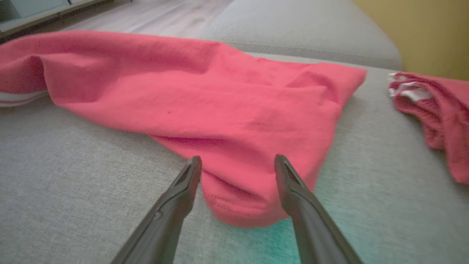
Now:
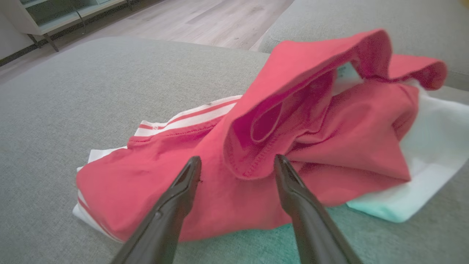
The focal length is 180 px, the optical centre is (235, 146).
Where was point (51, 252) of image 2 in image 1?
out of view
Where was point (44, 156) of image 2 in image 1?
out of view
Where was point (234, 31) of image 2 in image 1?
hidden
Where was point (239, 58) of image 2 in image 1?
hidden
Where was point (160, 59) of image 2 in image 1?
hidden
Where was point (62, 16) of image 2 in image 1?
out of view
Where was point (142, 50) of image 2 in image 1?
hidden
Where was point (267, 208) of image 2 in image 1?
[178, 144]
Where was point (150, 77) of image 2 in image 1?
hidden
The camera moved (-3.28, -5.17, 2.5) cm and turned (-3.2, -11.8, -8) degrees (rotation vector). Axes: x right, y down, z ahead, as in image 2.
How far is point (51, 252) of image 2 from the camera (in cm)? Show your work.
In image 1: out of view, so can't triangulate
Estimated depth: about 13.1 cm
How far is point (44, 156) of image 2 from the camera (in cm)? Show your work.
In image 1: out of view, so can't triangulate
Estimated depth: about 18.8 cm
